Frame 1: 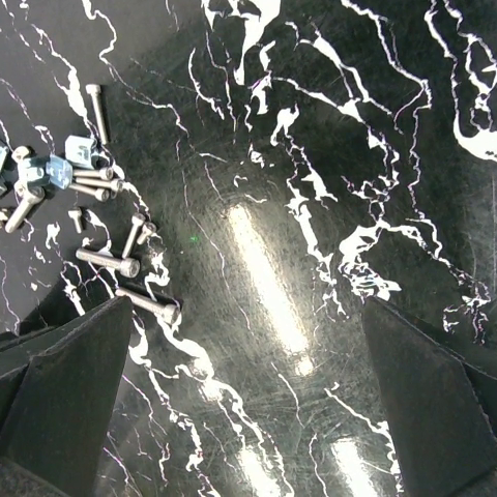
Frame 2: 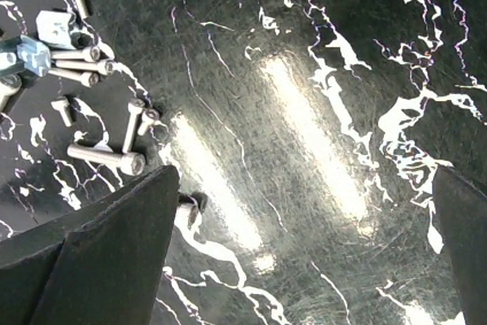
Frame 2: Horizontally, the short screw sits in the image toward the left.
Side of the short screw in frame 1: left.
